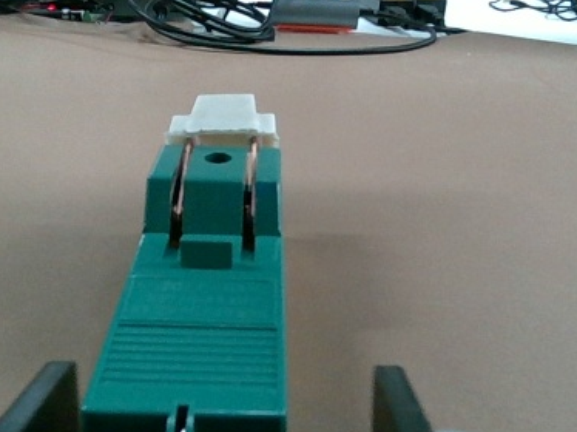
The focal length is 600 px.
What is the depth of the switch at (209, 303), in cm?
15.2
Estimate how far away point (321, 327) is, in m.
0.191
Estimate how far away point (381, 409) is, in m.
0.142
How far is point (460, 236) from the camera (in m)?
0.246
